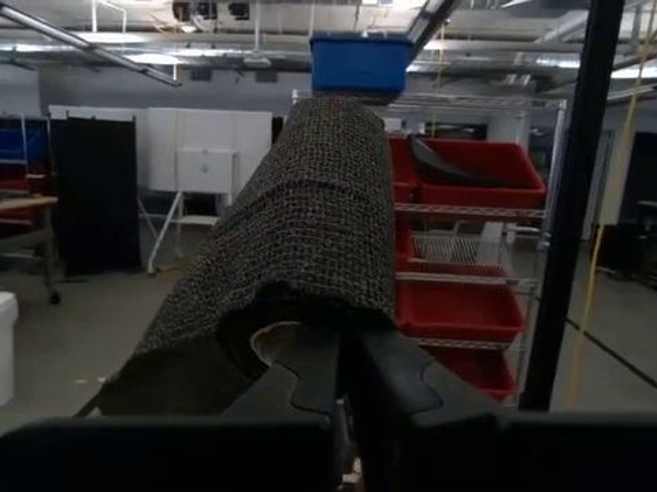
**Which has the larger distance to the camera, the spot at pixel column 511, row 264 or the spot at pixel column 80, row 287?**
The spot at pixel column 80, row 287 is more distant.

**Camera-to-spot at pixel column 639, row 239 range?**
Looks like 6.17 m.

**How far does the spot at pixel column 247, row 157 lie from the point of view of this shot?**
It's about 5.61 m away.

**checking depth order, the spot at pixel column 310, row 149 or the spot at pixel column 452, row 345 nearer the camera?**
The spot at pixel column 310, row 149 is the nearer one.

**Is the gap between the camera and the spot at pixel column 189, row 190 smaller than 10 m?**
Yes

